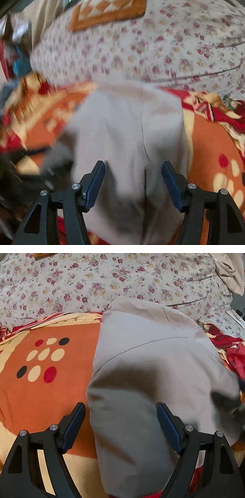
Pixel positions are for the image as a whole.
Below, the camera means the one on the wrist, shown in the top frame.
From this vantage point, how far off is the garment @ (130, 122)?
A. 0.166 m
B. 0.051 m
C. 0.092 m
A
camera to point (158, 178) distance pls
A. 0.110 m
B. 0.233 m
A
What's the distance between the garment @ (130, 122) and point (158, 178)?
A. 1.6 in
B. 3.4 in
B
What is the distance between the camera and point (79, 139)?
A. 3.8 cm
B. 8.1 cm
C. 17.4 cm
C
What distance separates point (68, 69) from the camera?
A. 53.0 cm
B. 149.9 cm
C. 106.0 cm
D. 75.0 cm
A
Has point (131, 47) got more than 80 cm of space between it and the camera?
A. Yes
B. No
B
